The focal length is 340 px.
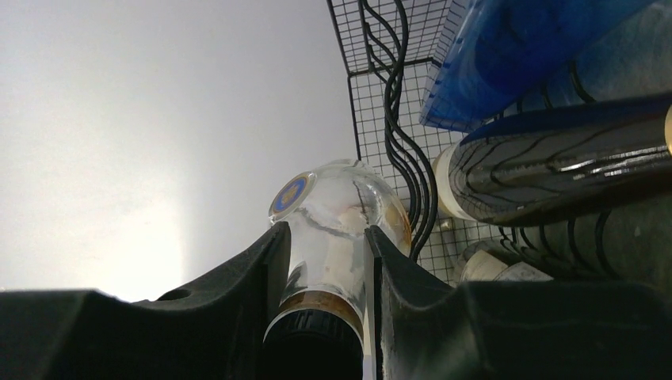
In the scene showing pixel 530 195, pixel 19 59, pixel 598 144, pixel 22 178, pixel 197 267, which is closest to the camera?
pixel 598 144

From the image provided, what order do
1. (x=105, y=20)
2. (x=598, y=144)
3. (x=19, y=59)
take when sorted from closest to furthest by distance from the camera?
(x=598, y=144)
(x=105, y=20)
(x=19, y=59)

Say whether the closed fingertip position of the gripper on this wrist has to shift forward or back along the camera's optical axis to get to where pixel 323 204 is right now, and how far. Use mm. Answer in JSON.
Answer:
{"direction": "forward", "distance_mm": 22}

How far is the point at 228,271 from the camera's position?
90mm

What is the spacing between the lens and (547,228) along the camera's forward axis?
24.1cm

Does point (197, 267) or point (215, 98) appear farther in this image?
point (197, 267)

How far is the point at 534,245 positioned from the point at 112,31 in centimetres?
45.9

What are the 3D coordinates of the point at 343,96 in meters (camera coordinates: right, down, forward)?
(0.002, -0.118, 0.445)

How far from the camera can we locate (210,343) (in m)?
0.057

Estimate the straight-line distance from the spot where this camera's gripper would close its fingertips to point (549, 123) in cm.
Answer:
11.1

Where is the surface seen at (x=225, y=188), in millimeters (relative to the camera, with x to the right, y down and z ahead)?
(-204, 1, 601)

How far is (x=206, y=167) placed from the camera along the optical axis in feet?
1.809

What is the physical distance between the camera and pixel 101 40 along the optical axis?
14.68 inches

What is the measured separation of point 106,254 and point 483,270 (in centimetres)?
84.7

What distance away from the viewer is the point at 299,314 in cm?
10.3

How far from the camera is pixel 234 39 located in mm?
377

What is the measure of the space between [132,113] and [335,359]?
18.90 inches

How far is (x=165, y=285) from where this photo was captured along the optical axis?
94.0 cm

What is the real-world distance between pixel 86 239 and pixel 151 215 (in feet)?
0.633

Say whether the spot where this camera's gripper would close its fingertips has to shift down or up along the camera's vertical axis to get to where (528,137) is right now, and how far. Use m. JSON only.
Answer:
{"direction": "up", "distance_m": 0.044}

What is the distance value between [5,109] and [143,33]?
0.252 metres

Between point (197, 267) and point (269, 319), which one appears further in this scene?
point (197, 267)

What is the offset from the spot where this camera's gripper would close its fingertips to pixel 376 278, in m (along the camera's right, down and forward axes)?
(0.015, 0.006, -0.054)

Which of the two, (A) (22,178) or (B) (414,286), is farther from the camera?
(A) (22,178)

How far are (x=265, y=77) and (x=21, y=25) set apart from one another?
0.832 ft

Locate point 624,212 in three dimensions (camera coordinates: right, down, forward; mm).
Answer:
(151, 13, 181)

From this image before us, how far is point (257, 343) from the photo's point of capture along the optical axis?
0.280 ft
